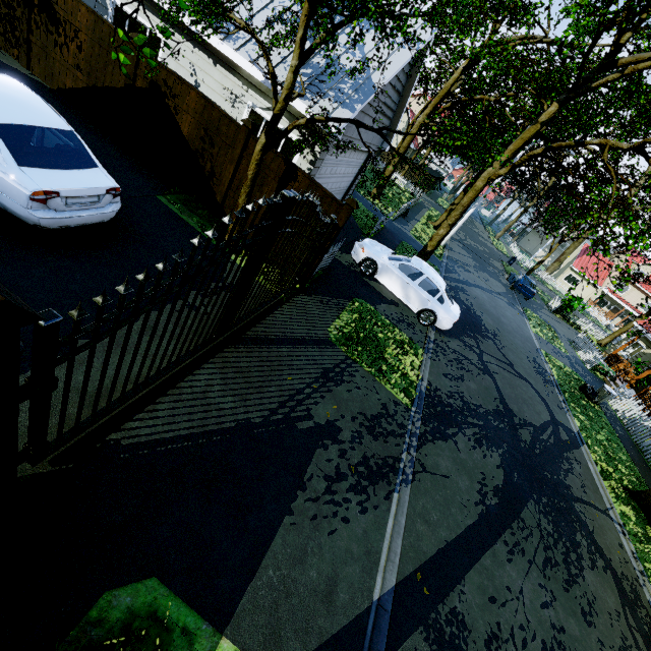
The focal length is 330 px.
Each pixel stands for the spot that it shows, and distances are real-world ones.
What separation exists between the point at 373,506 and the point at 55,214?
6817 mm

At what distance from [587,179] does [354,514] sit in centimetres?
1478

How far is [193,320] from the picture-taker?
4.40 meters

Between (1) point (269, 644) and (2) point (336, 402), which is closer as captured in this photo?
(1) point (269, 644)

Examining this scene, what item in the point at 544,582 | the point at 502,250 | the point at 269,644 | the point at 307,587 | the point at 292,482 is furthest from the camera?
the point at 502,250

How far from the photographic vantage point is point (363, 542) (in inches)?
189

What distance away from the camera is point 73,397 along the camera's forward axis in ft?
13.1

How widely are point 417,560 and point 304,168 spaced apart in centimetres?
937

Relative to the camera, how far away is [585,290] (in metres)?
49.0

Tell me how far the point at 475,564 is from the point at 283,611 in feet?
12.2

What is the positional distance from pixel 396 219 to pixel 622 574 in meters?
19.3

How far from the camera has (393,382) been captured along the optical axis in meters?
7.99

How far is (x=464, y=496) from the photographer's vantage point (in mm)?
6645

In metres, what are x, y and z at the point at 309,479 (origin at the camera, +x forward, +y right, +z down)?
(4.98, -0.24, 2.36)

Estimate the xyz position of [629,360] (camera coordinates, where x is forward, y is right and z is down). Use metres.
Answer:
(24.11, 22.49, 2.60)

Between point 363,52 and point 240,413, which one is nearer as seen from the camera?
point 240,413

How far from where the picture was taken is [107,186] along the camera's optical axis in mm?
5523

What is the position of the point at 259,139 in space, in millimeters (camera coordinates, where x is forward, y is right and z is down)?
(6801, -1371, -3879)

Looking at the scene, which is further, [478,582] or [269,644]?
[478,582]

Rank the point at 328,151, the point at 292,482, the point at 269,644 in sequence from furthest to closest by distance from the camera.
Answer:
the point at 328,151, the point at 292,482, the point at 269,644

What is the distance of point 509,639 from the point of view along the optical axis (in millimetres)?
4965

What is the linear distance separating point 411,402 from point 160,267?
22.0ft

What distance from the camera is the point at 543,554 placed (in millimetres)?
6664
